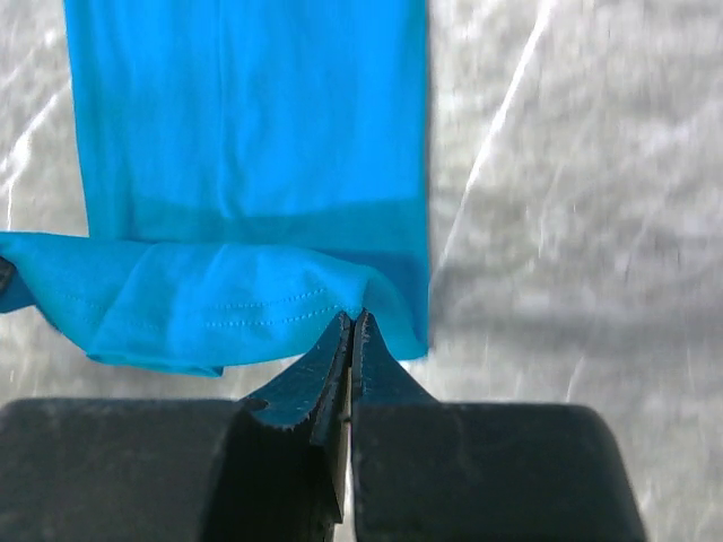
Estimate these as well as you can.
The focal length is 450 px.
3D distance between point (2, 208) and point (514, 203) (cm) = 30
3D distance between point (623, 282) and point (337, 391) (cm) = 16
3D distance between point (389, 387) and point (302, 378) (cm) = 2
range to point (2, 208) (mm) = 273
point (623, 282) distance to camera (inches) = 8
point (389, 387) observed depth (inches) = 3
